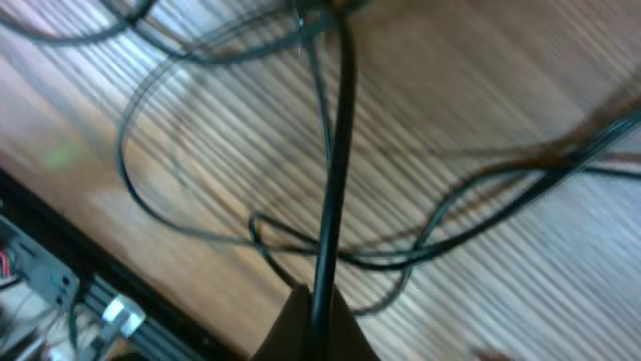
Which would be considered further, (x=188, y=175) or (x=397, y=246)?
(x=188, y=175)

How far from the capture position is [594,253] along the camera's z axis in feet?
0.46

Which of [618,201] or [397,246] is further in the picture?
[397,246]

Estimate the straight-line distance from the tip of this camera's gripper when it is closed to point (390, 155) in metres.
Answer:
0.08

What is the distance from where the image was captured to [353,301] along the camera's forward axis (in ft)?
0.64

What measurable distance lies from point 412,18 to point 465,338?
0.17 m

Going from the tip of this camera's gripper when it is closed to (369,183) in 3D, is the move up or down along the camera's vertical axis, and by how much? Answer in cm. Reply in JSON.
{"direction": "up", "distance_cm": 3.3}

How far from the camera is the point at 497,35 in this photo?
11.4 centimetres

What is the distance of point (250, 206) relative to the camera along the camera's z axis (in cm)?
18.6

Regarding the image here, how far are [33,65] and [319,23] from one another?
177mm

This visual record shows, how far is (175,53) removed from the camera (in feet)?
0.51

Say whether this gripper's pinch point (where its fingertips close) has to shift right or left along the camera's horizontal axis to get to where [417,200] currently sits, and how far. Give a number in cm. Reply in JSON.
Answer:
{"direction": "right", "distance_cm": 4.7}

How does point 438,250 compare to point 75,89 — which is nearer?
point 438,250

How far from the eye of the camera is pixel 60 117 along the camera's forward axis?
201 millimetres

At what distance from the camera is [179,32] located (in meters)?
0.15

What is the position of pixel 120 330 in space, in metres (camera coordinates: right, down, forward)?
(-0.153, 0.117, 0.250)

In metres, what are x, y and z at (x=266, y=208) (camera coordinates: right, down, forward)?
(-0.028, 0.016, 0.183)

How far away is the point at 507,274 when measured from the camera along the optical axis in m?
0.16

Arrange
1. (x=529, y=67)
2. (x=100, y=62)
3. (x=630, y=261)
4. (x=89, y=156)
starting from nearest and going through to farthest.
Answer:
(x=529, y=67), (x=630, y=261), (x=100, y=62), (x=89, y=156)

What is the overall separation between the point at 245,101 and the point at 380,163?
0.231 feet

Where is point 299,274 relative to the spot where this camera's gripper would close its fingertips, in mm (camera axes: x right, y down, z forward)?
(-10, 23, 105)

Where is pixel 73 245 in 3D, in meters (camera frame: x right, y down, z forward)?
(-0.186, 0.050, 0.246)

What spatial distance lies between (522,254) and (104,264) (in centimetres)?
28.1

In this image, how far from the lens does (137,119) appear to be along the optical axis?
0.598 ft

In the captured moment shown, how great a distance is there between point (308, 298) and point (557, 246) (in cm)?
12.5

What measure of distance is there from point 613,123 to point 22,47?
288 millimetres

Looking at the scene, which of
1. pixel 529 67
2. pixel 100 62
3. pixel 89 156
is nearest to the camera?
pixel 529 67
